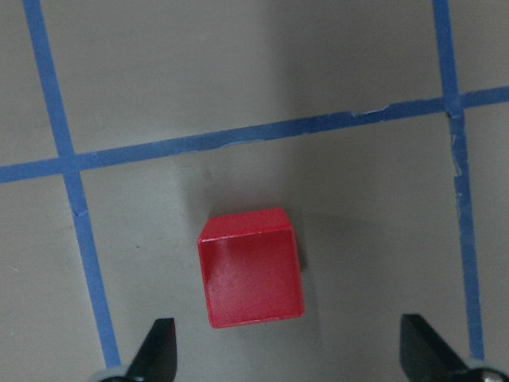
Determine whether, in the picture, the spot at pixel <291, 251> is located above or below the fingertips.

above

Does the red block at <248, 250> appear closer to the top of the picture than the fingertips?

yes

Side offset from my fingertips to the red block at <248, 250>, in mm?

16 mm to the left

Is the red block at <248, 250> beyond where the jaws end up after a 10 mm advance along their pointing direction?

yes

